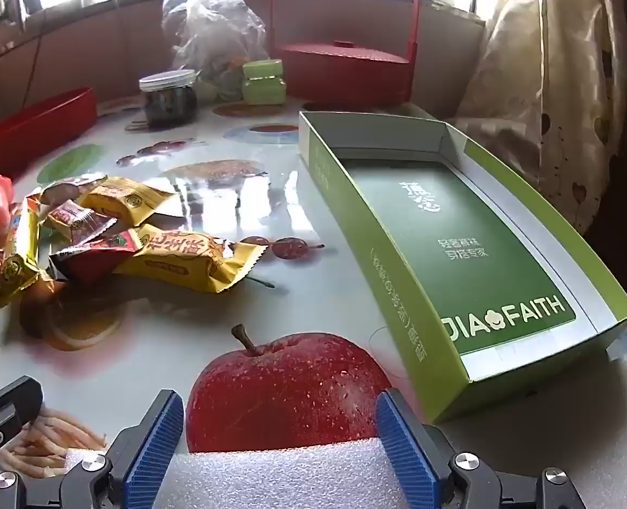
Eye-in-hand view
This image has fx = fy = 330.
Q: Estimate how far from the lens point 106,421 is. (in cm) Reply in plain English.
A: The camera sees point 106,421 at a depth of 10.0 cm.
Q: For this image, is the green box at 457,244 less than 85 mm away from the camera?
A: No.
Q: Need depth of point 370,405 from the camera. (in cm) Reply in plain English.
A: Relative to the camera, point 370,405 sits at a depth of 11.9 cm.
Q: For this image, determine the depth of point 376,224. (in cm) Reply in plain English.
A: The camera is separated from point 376,224 by 14.7 cm.
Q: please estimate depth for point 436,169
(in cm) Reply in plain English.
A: From the viewpoint of this photo, point 436,169 is 28.1 cm away.
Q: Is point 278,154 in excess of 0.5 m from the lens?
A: No.
